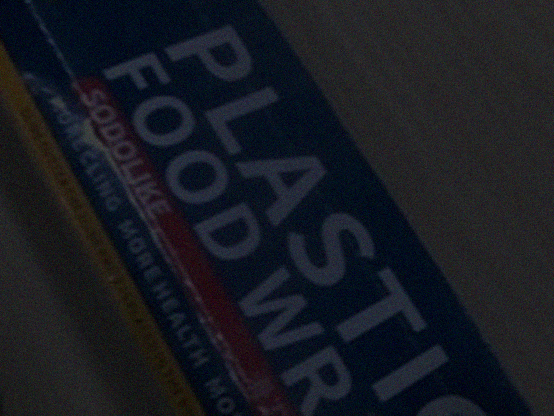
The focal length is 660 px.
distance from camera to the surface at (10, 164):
16.0 centimetres
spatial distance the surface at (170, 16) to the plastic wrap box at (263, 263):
4.8 centimetres
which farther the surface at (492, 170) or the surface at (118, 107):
the surface at (492, 170)
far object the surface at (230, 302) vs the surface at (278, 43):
the surface at (278, 43)
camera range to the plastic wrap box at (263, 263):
10.3 centimetres
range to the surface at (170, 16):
11.8 centimetres
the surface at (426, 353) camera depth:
10.2 centimetres
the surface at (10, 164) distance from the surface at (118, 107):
6.5 centimetres
